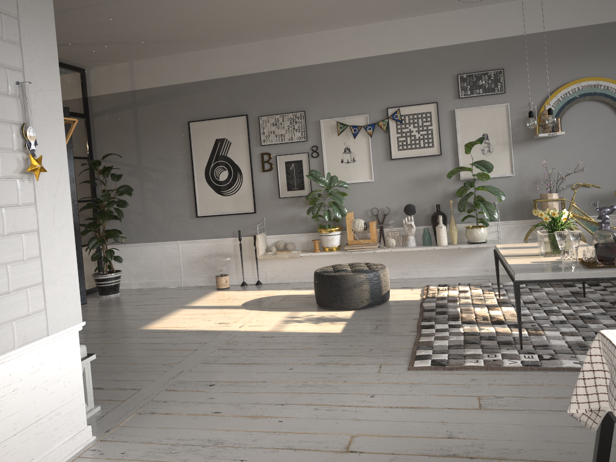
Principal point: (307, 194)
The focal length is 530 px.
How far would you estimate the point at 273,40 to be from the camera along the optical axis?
21.4 feet

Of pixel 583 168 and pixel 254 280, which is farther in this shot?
pixel 254 280

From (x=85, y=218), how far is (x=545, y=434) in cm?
616

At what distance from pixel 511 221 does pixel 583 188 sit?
81 cm

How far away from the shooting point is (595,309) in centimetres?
418

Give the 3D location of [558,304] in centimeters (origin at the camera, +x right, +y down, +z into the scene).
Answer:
(208, 91, 442)

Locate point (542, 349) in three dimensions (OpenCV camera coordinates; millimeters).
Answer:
(1481, 979, 3356)

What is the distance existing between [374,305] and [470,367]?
69.3 inches

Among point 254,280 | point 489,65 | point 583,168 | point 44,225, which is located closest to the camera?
point 44,225

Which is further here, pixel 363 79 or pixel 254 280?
pixel 254 280

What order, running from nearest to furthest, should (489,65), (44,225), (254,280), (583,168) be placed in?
(44,225)
(583,168)
(489,65)
(254,280)

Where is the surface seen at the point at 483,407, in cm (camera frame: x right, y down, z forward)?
(88, 106, 266)

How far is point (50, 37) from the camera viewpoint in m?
2.58

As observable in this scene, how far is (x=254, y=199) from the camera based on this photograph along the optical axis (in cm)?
665

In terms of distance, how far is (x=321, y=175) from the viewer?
6.05 meters

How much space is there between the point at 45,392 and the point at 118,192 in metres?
4.27

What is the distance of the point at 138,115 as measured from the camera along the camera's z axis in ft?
23.1

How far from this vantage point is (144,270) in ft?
23.3

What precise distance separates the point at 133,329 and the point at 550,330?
11.4 feet

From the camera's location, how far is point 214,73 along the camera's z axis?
6743 mm

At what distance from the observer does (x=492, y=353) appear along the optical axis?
335cm

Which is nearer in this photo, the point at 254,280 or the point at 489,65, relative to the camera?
the point at 489,65

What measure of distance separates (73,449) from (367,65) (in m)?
4.96
